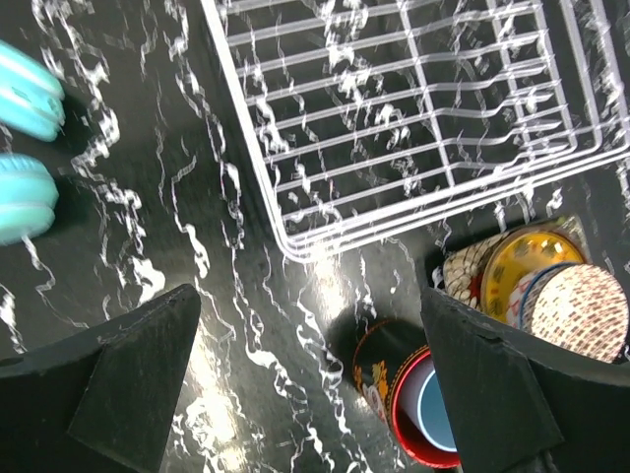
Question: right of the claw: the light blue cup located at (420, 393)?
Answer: yes

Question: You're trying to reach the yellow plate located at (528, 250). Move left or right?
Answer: right

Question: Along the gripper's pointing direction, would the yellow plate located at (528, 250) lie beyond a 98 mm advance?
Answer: yes

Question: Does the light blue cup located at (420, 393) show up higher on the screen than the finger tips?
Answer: no

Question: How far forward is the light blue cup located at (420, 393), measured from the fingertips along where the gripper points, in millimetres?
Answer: approx. 23 mm

